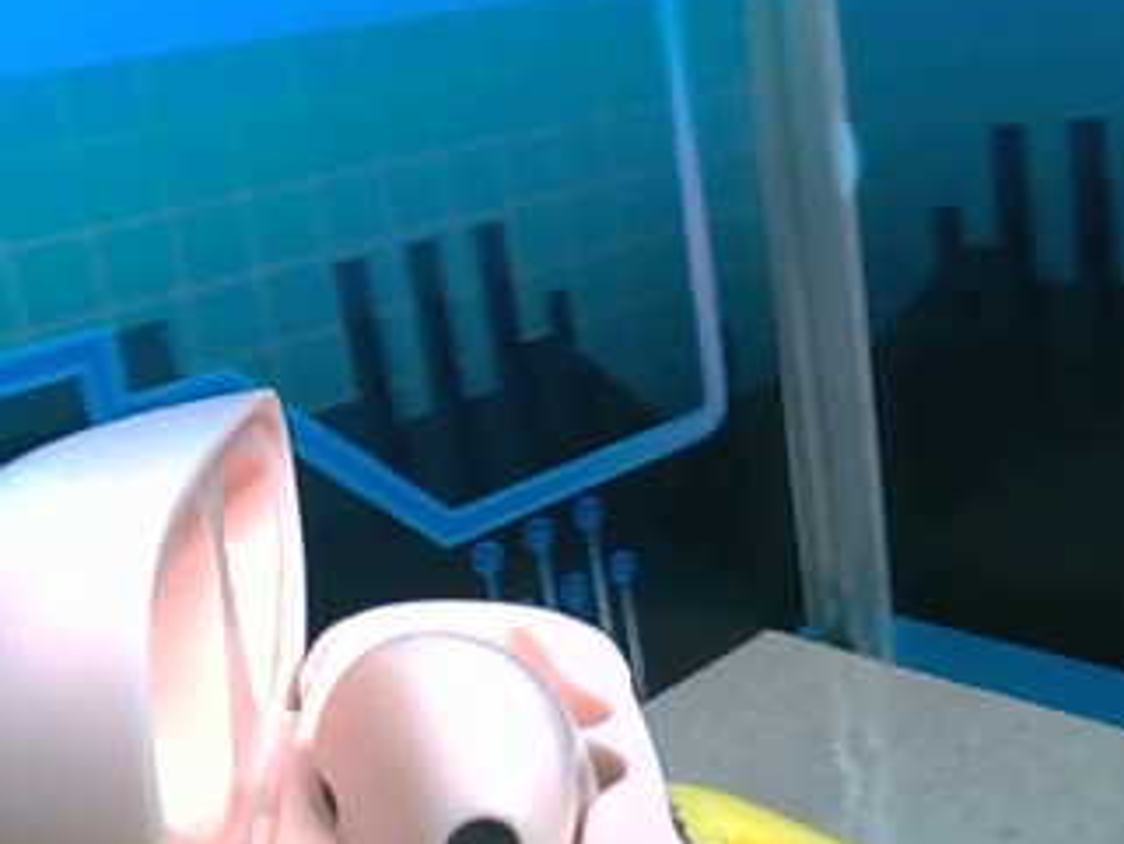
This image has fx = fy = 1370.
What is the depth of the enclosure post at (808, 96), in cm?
79.2
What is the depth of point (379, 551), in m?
0.67
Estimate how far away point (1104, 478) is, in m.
0.73
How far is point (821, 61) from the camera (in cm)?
78.4
